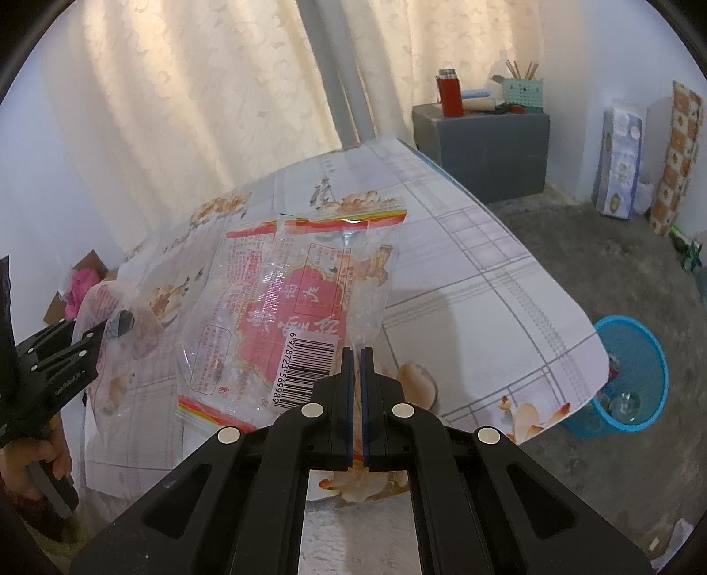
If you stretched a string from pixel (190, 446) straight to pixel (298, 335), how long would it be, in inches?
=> 6.7 inches
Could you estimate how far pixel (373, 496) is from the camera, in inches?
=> 5.2 inches
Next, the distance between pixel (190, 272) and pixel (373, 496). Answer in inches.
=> 15.0 inches
